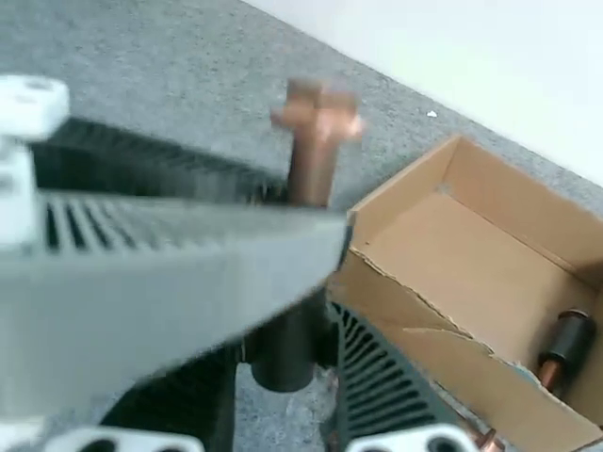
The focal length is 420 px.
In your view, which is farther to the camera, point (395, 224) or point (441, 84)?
point (441, 84)

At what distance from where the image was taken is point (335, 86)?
0.453m

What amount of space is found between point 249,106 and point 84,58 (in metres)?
0.158

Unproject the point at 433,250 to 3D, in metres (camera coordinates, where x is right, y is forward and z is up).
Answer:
(0.086, 0.302, -0.017)

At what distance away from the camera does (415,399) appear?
84 millimetres

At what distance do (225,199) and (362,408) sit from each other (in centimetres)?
5.5

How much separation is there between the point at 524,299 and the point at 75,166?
0.932 feet

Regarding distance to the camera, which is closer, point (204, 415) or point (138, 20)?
point (204, 415)

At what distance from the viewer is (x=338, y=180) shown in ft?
1.118

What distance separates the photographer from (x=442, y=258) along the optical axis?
11.77 inches

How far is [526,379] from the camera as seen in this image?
0.189 metres

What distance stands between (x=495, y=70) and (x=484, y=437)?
0.352 metres

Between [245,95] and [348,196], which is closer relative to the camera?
[348,196]

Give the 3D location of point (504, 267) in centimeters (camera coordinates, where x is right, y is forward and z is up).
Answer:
(13.7, 30.5, -3.0)

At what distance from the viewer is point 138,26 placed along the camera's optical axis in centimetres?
45.5

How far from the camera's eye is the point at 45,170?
8.4 centimetres

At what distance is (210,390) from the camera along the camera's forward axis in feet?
0.285

